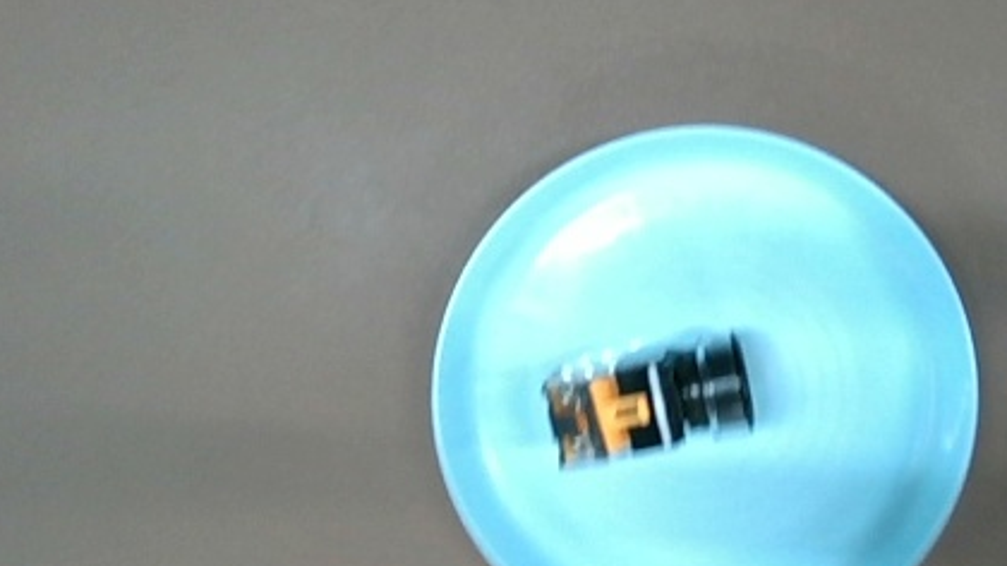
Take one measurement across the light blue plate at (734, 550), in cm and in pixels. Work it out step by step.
Actual size ≈ 18.5 cm
Opposite edges: (432, 395), (977, 395)
Size in the image = 977 - 432 = 545 px
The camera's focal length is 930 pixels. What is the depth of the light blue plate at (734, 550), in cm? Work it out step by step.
Depth = focal length × actual size / size in the image = 930 × 18.5 / 545 = 31.6 cm
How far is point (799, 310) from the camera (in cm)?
32.0
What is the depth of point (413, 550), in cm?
35.2
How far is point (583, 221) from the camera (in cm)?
31.9
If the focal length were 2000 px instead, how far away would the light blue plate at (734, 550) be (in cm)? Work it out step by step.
Depth = focal length × actual size / size in the image = 2000 × 18.5 / 545 = 67.9 cm
